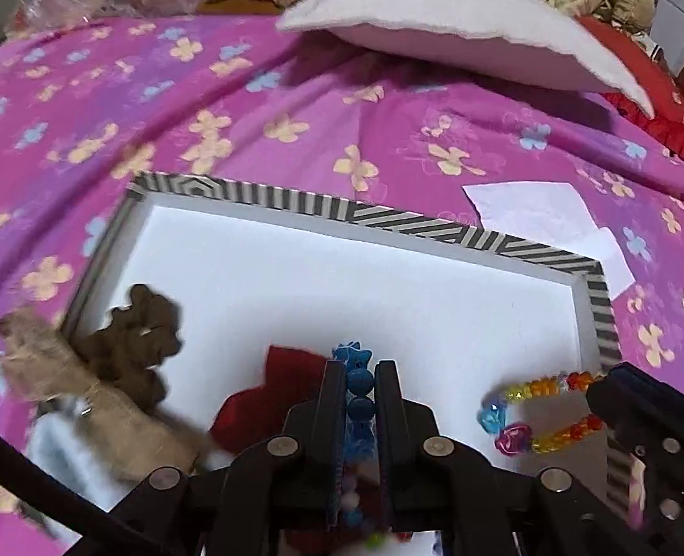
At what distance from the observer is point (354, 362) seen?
0.131 metres

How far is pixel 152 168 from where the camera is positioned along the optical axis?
0.909ft

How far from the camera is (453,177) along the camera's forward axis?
0.305 m

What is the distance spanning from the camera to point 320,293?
0.772ft

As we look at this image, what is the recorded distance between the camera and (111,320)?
7.45 inches

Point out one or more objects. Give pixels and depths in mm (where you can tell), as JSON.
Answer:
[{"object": "red cushion", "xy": [665, 106], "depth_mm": 393}, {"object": "brown bow", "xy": [138, 343], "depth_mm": 185}, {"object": "burlap bow", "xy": [71, 386], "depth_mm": 146}, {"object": "pale blue scrunchie", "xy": [64, 448], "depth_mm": 131}, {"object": "white pillow", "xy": [455, 25], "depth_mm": 277}, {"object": "blue bead bracelet", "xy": [359, 386]}]

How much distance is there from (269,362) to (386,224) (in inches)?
4.40

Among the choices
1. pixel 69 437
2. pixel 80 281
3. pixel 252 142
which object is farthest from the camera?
pixel 252 142

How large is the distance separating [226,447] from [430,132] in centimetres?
30.4

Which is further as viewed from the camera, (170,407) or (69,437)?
(170,407)

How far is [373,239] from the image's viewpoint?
0.828 ft

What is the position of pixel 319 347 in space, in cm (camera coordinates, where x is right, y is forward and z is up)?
(-1.3, 21.8, -4.0)

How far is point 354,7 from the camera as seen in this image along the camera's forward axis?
0.270 meters

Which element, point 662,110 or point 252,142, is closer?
point 252,142

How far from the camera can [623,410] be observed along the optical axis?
0.111 metres

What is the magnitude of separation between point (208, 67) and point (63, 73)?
235 millimetres

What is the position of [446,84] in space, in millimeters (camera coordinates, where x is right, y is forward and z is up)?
(109, 358, 206)

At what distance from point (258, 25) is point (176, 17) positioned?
0.545 ft
